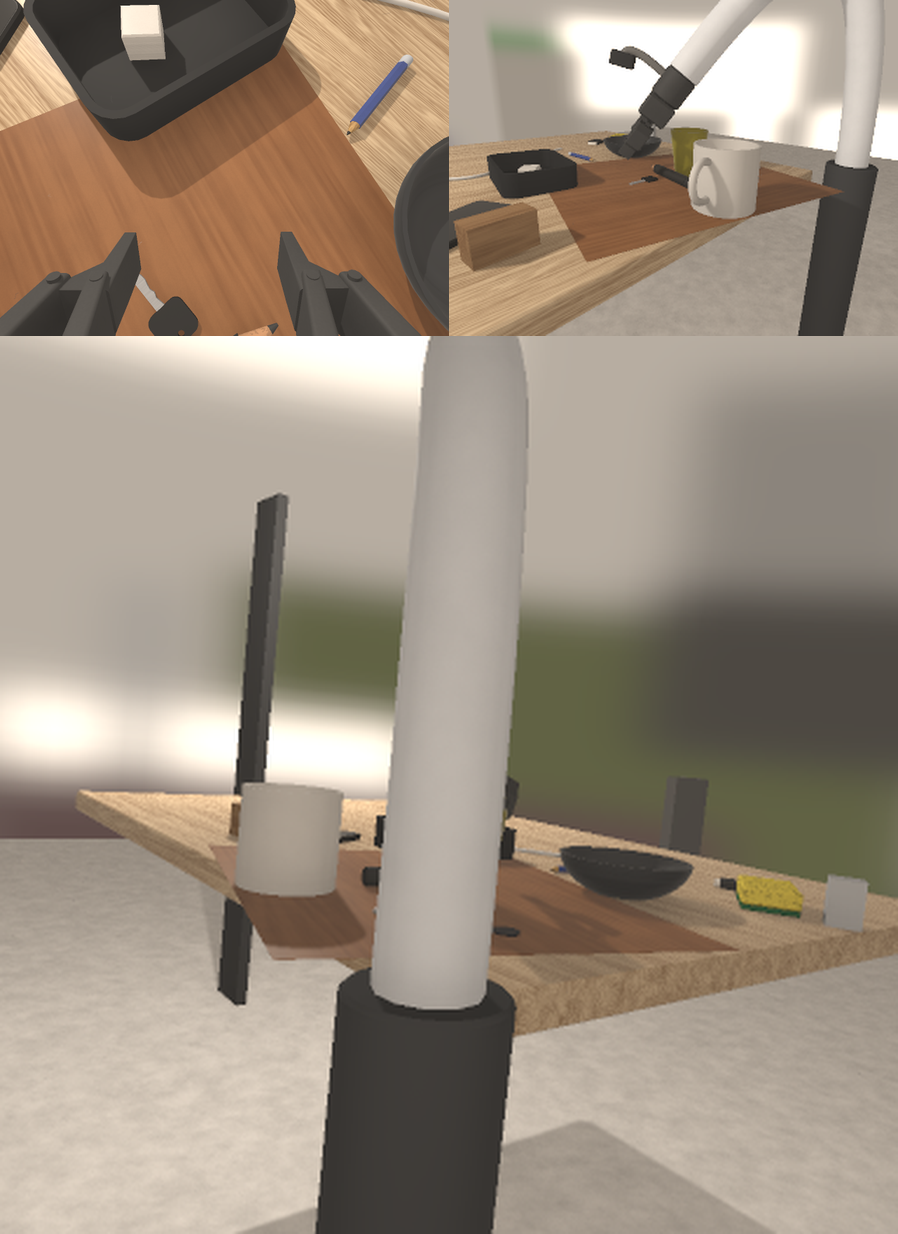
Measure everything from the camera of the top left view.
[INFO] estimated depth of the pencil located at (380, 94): 21.2 cm
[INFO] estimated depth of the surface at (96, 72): 20.1 cm
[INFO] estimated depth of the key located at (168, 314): 16.4 cm
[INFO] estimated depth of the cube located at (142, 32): 18.2 cm
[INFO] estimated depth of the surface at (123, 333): 16.2 cm
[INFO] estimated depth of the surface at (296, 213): 19.0 cm
